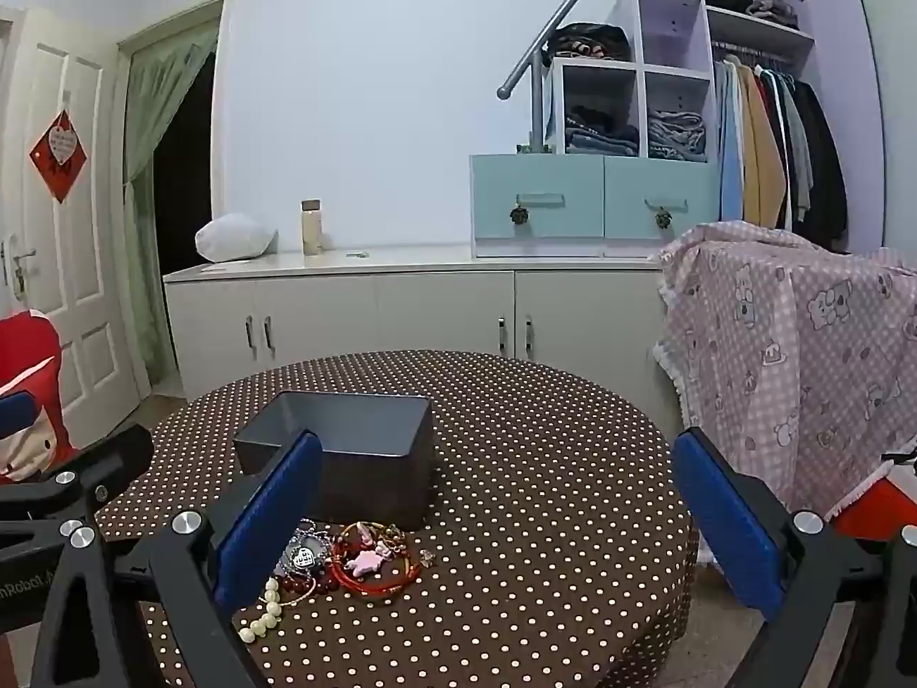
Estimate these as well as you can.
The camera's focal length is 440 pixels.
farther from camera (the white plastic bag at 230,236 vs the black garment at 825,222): white plastic bag
